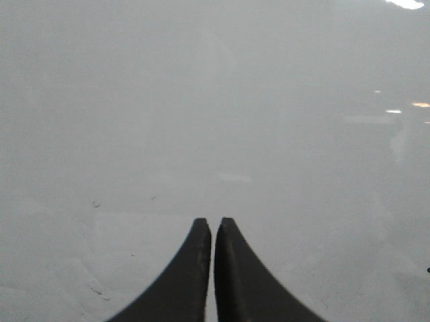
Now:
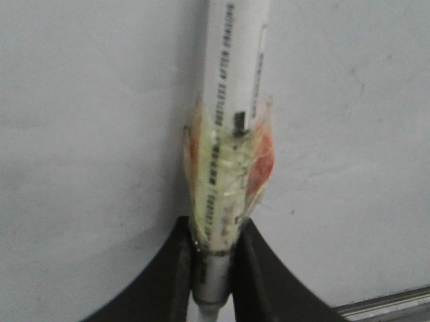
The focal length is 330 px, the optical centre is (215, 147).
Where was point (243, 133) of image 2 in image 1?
out of view
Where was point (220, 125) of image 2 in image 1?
out of view
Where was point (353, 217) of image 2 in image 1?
out of view
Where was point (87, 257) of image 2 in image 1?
out of view
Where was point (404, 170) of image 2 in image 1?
out of view
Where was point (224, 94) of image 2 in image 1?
out of view
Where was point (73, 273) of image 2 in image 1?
out of view
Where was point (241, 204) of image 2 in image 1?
out of view
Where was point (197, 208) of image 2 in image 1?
out of view
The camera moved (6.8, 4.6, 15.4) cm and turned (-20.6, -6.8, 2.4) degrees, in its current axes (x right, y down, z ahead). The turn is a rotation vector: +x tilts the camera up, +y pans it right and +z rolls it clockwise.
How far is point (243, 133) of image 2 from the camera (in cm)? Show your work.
In image 1: out of view, so can't triangulate
Estimated depth ≈ 8.1 cm
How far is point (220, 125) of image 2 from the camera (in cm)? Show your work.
In image 1: out of view, so can't triangulate
Estimated depth ≈ 8.0 cm
